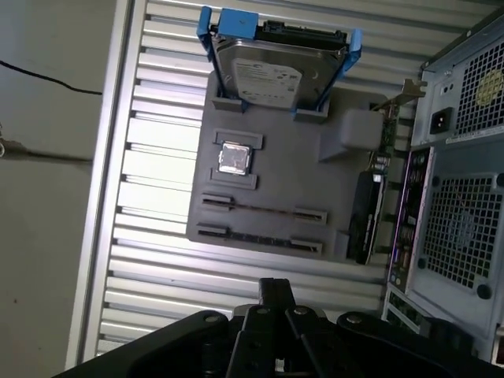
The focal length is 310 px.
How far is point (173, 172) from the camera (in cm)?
37.7
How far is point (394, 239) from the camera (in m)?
0.367
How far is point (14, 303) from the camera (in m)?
1.189
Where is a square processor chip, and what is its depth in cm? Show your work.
Pixel: (235, 155)
Edge pixels: (218, 156), (249, 161)
Size in pixels = √((249 - 218)² + (161 - 156)²) = 31 px
True size ≈ 3.6 cm
Distance = focal length × true size / size in pixels = 310 × 3.6 / 31 = 36.0 cm
